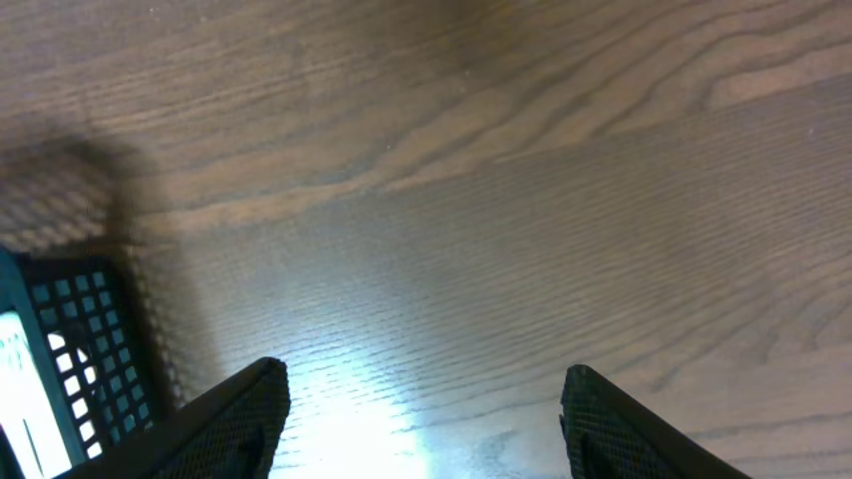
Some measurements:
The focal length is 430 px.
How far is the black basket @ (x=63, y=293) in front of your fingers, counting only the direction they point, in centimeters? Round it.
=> 12 centimeters
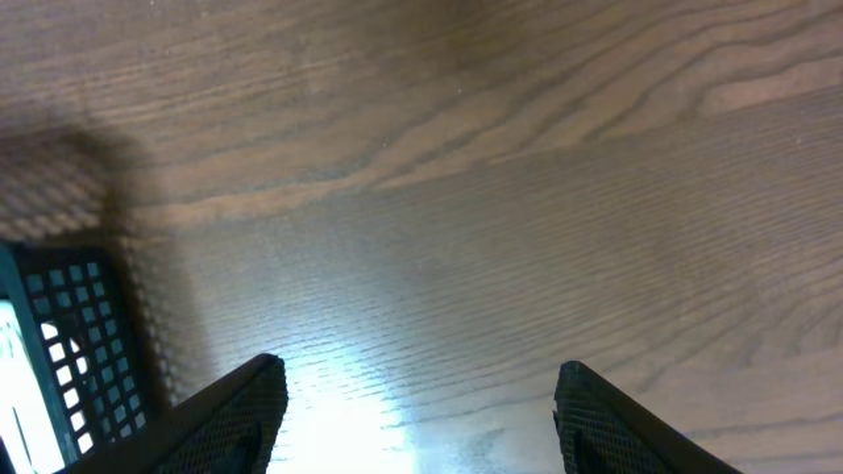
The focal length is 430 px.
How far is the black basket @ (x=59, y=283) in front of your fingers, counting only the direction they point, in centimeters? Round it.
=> 12 centimeters
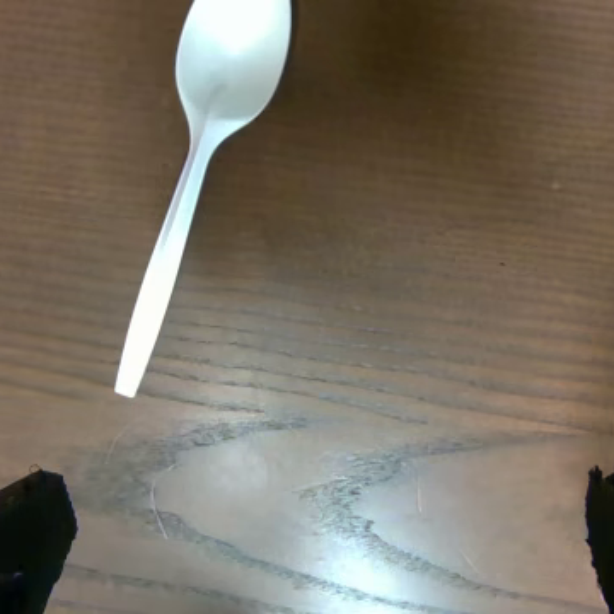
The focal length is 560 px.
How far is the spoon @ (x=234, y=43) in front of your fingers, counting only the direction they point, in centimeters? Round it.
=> 15 centimeters
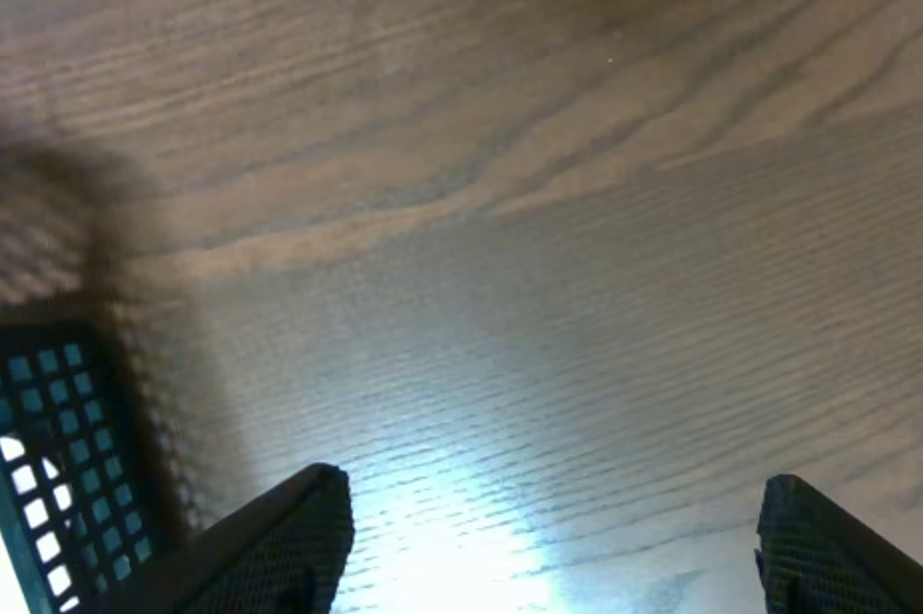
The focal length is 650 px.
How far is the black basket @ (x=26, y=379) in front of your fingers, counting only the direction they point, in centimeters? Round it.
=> 12 centimeters
